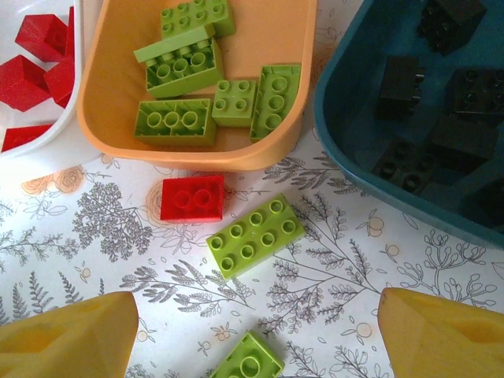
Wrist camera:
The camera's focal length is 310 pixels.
- Tell me the distance between the camera and the red brick near (190, 198). In centimetres, please.
= 22.6
- More than 2 cm wide: is that true of the red brick near (190, 198)? Answer yes or no.
= yes
